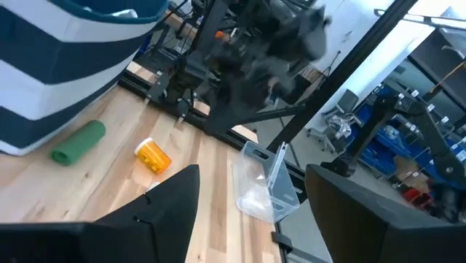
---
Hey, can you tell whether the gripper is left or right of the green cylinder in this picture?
right
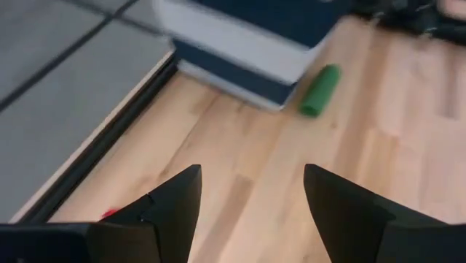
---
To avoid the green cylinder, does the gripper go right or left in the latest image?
left
